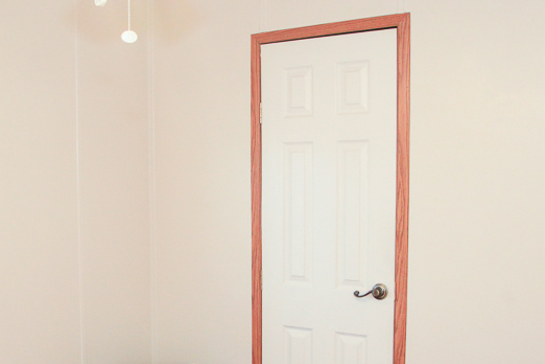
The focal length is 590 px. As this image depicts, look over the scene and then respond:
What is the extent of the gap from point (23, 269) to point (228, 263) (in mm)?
899

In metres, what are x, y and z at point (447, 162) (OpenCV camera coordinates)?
(0.64, -0.07, 2.30)

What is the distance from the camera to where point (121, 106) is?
2.72 m

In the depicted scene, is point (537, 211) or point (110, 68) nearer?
point (537, 211)

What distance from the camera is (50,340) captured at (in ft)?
7.73

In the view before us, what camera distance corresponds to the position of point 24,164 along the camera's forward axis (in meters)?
2.30

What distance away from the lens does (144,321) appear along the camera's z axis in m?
2.78

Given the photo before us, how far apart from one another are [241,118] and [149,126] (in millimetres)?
492

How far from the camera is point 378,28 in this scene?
7.92ft

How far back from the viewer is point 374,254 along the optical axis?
2403mm

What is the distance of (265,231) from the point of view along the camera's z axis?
8.55ft

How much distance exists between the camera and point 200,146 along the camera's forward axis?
2.74 m

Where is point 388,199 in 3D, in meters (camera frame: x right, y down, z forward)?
(0.45, 0.07, 2.38)

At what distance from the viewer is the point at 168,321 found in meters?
2.79

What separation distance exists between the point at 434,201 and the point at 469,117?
32 centimetres

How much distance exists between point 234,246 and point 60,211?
79 cm

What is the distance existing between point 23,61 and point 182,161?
0.83 meters

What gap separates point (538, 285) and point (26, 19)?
2.18 meters

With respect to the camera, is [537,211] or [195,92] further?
[195,92]

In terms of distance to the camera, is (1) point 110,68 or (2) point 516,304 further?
(1) point 110,68

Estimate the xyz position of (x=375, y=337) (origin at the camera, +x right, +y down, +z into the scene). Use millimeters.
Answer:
(412, 629, 2389)
